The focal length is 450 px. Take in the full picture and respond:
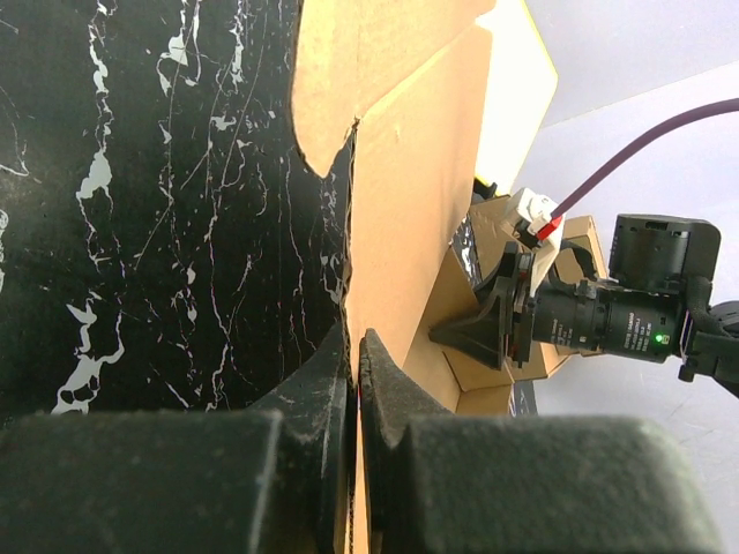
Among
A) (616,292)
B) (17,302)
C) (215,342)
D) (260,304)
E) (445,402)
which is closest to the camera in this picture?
(17,302)

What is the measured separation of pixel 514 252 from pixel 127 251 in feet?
1.029

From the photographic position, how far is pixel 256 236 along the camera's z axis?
304mm

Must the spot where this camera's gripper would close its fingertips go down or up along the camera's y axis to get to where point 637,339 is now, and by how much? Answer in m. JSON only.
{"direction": "down", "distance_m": 0.029}

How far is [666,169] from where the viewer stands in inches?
30.17

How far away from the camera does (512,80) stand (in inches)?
24.15

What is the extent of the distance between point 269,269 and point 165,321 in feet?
0.285

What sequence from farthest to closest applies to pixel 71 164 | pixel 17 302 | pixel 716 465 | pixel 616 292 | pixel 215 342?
pixel 716 465, pixel 616 292, pixel 215 342, pixel 71 164, pixel 17 302

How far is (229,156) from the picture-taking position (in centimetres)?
29.9

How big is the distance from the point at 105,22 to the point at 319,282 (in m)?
0.207

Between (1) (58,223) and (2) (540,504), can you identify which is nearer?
(2) (540,504)

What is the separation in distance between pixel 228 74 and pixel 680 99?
812 mm

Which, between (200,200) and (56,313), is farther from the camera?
(200,200)

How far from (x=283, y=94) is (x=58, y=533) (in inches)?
14.62

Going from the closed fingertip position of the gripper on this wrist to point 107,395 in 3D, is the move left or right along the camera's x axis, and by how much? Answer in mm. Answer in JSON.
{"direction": "left", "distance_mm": 115}

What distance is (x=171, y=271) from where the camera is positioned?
0.808ft

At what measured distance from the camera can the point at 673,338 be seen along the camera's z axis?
0.349 m

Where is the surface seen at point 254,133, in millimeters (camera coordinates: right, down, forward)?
(-76, -105, 322)

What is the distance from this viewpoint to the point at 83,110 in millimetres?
224

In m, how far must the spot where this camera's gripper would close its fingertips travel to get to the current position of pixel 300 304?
0.183

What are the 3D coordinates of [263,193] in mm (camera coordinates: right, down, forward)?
(-68, -61, 318)

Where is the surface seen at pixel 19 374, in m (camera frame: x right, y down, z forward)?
(-0.138, 0.038, 0.180)

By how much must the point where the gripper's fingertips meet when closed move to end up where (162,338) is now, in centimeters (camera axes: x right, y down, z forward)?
(-10.1, 1.2, 8.5)

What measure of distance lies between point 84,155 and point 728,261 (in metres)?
0.846

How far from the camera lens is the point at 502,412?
454 millimetres

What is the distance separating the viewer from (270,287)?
0.306 m

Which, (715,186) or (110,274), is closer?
(110,274)
